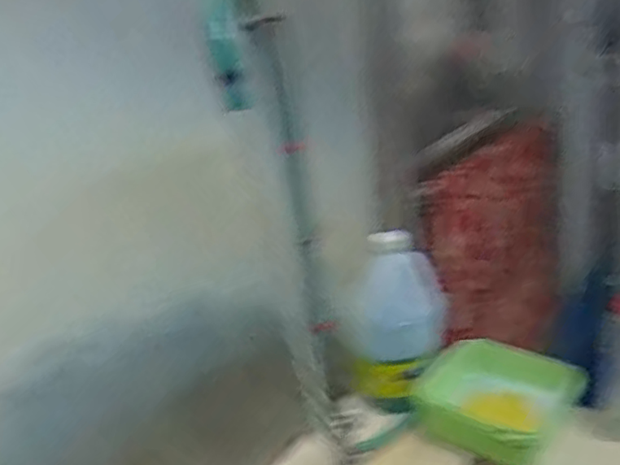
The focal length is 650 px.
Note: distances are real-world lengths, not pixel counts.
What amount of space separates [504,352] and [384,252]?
0.310 m

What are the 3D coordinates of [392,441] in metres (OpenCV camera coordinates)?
(0.130, 0.330, 1.022)

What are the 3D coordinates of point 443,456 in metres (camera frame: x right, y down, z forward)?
(0.211, 0.356, 1.031)

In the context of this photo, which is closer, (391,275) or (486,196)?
(391,275)

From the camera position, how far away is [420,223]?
1383 millimetres

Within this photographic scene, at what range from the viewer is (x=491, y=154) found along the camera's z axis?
6.079 ft

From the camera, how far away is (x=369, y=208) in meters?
1.111

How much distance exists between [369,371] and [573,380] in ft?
1.150

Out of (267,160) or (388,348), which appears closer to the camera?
(267,160)

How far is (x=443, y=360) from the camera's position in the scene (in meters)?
1.114

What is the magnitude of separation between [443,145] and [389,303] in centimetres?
98.2

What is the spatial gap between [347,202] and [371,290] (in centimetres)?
15.1

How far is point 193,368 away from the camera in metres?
0.848

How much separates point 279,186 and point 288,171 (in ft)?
0.074

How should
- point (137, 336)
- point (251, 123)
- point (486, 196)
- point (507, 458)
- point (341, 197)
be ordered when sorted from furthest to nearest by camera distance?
point (486, 196) > point (341, 197) > point (507, 458) > point (137, 336) > point (251, 123)

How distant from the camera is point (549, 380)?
1.121 metres

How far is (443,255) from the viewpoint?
152.4 centimetres

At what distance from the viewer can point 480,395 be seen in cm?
111.9

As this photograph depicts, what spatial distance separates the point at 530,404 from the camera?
1105 mm

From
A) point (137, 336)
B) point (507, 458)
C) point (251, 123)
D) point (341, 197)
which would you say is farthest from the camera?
point (341, 197)

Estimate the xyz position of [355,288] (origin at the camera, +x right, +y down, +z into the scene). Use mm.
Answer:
(75, 93, 1072)

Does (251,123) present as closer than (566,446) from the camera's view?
Yes

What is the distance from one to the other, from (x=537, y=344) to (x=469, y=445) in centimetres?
165.8
